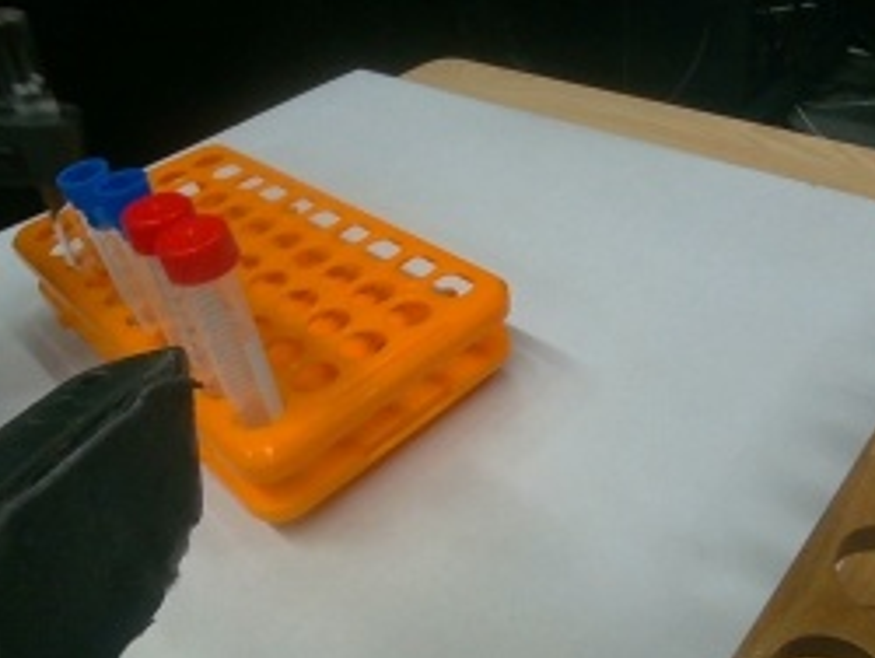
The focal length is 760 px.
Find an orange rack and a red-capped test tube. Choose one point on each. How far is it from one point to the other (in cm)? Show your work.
Orange rack: at (379, 309), depth: about 29.6 cm
Red-capped test tube: at (194, 246), depth: about 20.4 cm
Offset across the image: about 4.0 cm
Depth offset = 29.6 - 20.4 = 9.2 cm
Straight-line distance = sqrt(offset across the image^2 + depth offset^2) = sqrt(4.0^2 + 9.2^2) = 10.0 cm
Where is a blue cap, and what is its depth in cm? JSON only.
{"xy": [120, 187], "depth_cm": 23.8}
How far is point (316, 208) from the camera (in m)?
0.369
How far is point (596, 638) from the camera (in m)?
0.233
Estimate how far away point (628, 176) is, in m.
0.453
